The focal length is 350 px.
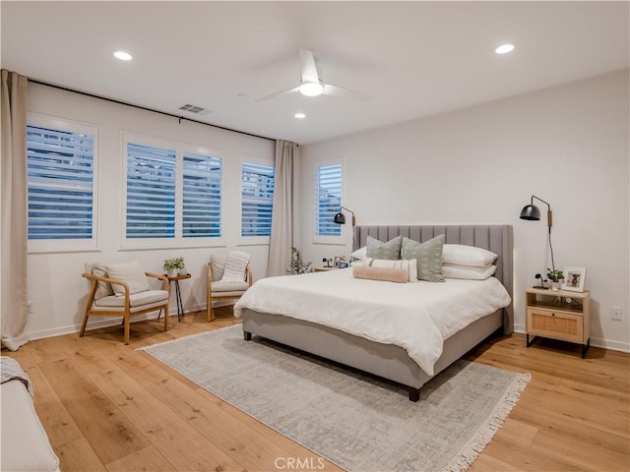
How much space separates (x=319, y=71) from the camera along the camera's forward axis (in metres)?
3.14

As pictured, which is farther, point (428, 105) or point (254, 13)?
point (428, 105)

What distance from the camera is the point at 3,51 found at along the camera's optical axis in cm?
307

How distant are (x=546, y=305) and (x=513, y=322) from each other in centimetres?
50

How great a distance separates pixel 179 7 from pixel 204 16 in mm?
173

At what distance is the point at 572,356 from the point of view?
130 inches

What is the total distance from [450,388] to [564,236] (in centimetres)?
227

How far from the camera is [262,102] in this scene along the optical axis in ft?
14.0

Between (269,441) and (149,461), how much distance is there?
0.63 m

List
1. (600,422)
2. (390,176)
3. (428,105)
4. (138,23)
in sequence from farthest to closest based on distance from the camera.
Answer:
(390,176)
(428,105)
(138,23)
(600,422)

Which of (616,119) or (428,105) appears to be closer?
(616,119)

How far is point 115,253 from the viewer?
4324mm

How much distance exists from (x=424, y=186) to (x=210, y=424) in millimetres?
3880

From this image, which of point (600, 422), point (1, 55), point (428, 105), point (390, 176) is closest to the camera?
point (600, 422)

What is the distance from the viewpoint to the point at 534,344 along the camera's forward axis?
363 cm

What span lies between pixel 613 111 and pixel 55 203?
19.4ft

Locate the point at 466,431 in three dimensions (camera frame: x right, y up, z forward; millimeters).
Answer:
(907, -1173, 2084)

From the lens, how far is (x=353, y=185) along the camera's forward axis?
5.60 m

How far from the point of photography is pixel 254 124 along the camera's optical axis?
5.18 m

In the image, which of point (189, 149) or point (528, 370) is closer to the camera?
point (528, 370)

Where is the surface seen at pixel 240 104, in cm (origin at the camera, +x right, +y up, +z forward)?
(-93, 165, 435)

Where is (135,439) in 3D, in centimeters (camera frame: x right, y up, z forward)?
(-105, -119, 202)

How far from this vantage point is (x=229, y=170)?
5.53m
